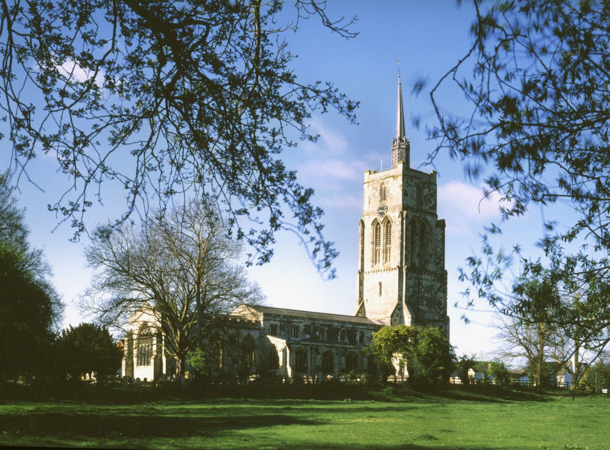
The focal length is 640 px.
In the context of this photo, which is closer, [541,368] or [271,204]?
[271,204]

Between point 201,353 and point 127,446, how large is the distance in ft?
71.4

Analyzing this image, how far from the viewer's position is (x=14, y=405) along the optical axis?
926 inches

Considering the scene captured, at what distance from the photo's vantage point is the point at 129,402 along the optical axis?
3166cm

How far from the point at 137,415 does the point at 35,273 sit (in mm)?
22410

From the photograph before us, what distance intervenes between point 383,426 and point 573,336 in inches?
554

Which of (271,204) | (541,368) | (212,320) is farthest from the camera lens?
(541,368)

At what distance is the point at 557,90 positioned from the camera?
9.27 meters

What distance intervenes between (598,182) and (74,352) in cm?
3381

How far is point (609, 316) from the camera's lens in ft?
33.1

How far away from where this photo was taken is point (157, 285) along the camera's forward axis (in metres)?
38.2

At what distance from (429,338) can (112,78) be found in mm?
47698

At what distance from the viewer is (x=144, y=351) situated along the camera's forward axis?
56844 mm

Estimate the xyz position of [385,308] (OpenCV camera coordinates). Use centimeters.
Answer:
(990, 1025, 7912)

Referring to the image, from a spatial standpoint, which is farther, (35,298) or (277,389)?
(277,389)

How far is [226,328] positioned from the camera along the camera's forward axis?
42844 millimetres

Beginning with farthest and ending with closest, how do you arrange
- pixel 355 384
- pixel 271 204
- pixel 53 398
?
1. pixel 355 384
2. pixel 53 398
3. pixel 271 204

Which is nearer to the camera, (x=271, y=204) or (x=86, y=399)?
(x=271, y=204)

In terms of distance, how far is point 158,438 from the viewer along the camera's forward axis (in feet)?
55.5

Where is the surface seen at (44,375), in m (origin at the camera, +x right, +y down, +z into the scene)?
(-13.89, 8.04, 34.28)

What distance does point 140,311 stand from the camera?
126 ft

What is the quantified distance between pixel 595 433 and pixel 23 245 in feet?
108

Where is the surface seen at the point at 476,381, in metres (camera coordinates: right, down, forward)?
(16.00, 14.61, 59.84)
